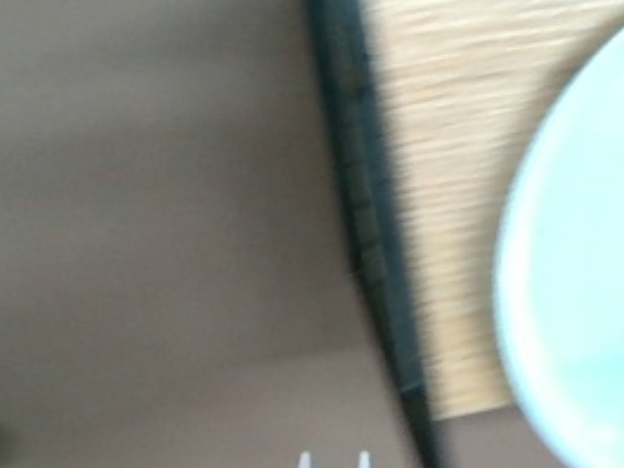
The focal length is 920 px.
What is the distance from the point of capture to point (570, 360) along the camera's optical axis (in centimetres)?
29.5

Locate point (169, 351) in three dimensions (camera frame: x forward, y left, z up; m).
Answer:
(0.465, 0.071, -0.060)

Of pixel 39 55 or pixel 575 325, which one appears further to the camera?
pixel 39 55

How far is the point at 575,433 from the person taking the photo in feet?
0.97

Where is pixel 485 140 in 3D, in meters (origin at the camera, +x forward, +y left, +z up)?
(0.278, -0.053, 0.028)

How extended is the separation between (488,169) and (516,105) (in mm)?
21

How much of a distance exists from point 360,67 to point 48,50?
0.20 metres

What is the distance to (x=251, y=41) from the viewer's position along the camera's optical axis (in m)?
0.43

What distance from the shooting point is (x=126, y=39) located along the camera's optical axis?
1.391 feet

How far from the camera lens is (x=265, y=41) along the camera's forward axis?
0.43 m

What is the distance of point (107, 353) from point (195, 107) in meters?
0.13

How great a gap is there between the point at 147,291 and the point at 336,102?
129mm

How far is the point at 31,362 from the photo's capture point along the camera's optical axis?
1.519 feet

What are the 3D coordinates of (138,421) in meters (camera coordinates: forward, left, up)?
(0.475, 0.089, -0.098)

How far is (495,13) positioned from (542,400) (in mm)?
120

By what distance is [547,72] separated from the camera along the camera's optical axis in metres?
0.27

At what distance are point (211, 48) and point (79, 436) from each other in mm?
207

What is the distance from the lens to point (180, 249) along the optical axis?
0.45 meters

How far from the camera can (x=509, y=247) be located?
273 millimetres
